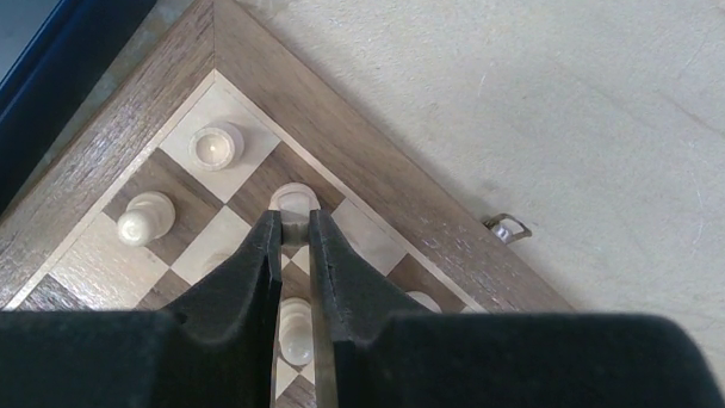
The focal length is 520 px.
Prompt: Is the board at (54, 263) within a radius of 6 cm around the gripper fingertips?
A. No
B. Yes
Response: A.

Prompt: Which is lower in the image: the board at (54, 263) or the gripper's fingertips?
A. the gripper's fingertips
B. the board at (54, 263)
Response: B.

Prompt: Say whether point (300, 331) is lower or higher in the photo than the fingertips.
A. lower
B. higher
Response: A.

